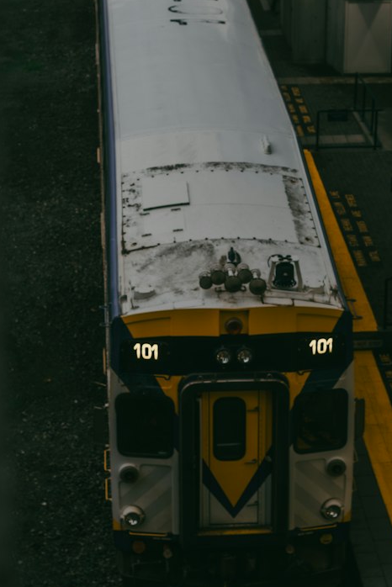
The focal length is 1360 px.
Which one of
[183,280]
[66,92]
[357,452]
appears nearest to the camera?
[183,280]

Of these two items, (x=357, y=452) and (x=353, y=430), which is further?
(x=357, y=452)

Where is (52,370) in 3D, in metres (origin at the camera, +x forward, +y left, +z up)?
(18.01, 1.89, -1.02)

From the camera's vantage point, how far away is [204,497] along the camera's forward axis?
1249 cm

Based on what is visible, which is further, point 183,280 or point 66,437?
point 66,437

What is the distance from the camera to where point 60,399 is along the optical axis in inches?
680

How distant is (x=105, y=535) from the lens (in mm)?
14614

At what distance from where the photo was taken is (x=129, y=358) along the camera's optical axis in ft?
39.3

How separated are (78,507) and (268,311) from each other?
4.49 m

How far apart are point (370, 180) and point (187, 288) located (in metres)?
13.6

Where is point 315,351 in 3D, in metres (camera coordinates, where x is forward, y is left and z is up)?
(11.93, -1.05, -0.51)

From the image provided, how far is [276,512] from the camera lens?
1254 centimetres

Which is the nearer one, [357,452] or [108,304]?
[108,304]

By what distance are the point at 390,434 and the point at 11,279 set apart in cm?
679

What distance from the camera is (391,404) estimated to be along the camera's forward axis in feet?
57.3

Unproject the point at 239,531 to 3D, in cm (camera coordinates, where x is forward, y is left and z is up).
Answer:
(1264, -40, -221)

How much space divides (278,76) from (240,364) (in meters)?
19.7

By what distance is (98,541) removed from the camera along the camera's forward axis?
1453cm

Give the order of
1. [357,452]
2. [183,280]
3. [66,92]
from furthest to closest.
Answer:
1. [66,92]
2. [357,452]
3. [183,280]

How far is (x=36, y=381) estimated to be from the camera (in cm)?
1779

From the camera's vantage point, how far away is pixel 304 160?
1437 cm

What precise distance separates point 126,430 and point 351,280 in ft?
29.5

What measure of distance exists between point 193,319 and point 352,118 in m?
17.2
